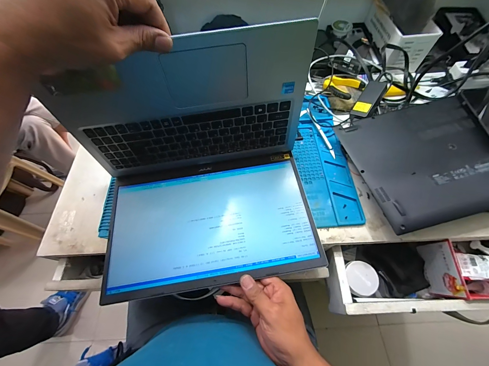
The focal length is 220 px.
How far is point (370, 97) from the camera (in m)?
0.470
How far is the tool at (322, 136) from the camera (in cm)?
47.5
